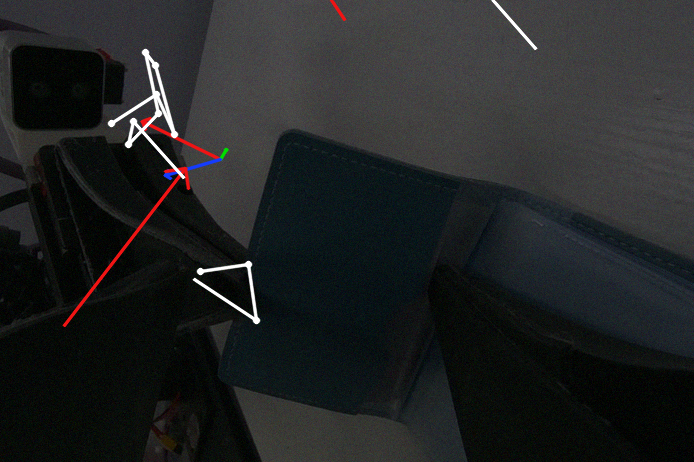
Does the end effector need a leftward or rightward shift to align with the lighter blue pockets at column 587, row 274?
Right

